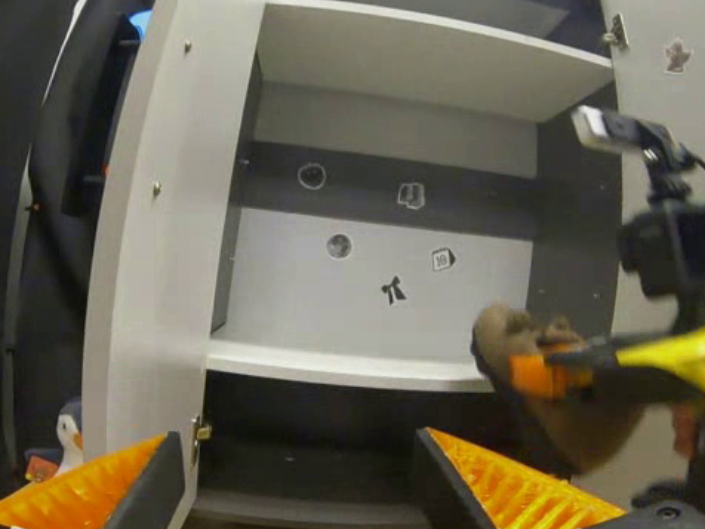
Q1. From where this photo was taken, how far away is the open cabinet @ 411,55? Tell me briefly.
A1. It's 58 centimeters away.

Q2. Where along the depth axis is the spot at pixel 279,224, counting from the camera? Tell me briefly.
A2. About 68 centimeters from the camera.

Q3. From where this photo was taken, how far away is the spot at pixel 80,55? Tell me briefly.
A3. 96 centimeters from the camera.

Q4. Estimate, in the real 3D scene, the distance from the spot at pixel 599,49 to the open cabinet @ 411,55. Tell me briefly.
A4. About 28 centimeters apart.

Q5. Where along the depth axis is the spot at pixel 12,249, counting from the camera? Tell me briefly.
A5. About 88 centimeters.

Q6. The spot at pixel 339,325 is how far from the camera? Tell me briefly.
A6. 70 centimeters or so.

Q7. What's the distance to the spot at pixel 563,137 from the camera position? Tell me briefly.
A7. Somewhere near 65 centimeters.

